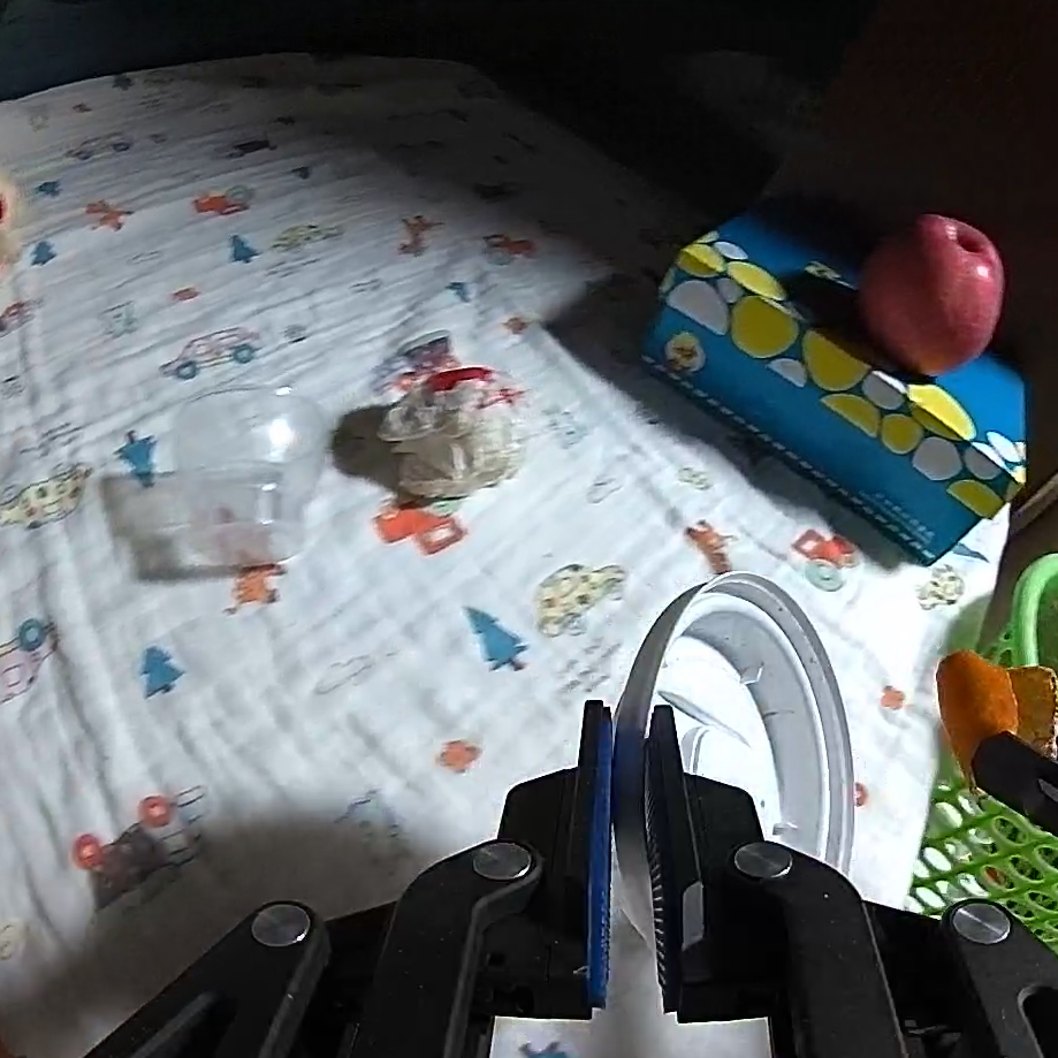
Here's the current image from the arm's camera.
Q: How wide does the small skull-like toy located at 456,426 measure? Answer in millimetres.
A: 55mm, roughly.
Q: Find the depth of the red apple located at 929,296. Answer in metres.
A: The depth is 0.315m.
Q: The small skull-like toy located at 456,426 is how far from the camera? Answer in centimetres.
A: Around 27.6cm.
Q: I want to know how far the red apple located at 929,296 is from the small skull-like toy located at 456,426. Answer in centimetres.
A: Around 23.7cm, point to point.
